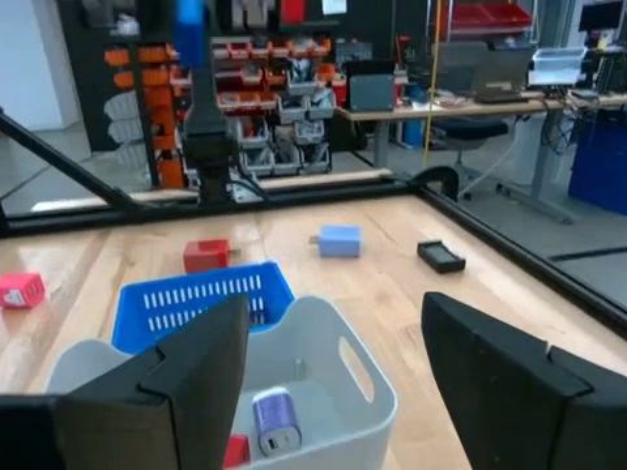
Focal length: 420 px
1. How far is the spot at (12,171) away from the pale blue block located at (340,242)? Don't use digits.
Thirteen feet.
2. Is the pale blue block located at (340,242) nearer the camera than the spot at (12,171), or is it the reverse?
The pale blue block located at (340,242).
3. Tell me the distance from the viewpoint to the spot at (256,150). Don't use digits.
Seven feet.
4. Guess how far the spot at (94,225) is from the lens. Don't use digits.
Two feet.
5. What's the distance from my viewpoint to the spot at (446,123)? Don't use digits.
Ten feet.
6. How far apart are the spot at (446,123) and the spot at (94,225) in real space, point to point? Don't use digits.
Nine feet.
